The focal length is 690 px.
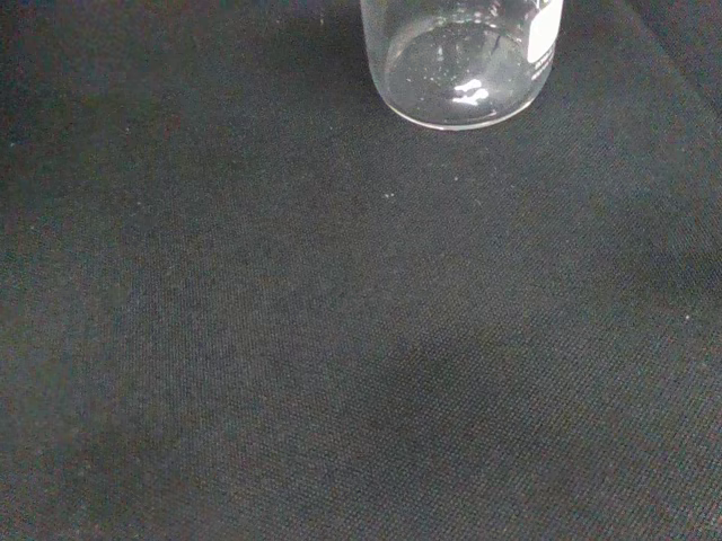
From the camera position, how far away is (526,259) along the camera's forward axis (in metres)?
0.16

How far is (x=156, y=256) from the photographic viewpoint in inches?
6.70

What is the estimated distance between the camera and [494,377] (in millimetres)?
143

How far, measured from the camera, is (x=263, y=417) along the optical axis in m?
0.14

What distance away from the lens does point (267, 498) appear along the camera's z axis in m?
0.13

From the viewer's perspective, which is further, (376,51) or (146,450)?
(376,51)

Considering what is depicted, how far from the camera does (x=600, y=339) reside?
0.476 ft

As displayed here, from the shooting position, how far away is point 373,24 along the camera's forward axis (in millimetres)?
174

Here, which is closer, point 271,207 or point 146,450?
point 146,450

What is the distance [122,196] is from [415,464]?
0.346 ft

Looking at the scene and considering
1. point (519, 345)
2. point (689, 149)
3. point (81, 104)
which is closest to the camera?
point (519, 345)

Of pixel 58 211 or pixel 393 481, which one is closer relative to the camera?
pixel 393 481

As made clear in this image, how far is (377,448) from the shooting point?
13.6cm

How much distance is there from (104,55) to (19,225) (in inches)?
2.68

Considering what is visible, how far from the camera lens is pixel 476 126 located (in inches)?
7.18

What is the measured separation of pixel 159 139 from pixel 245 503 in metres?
0.11

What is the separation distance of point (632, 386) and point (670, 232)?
1.62 inches

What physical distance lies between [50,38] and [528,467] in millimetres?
199

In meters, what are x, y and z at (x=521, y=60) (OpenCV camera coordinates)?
(0.039, -0.052, 0.170)

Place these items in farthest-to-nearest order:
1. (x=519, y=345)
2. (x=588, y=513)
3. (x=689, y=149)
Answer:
1. (x=689, y=149)
2. (x=519, y=345)
3. (x=588, y=513)

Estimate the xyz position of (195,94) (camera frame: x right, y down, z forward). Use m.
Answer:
(-0.049, -0.052, 0.204)

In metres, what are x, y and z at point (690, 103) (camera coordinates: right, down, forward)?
(0.085, -0.044, 0.181)

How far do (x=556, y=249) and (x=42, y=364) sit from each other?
11.9 centimetres
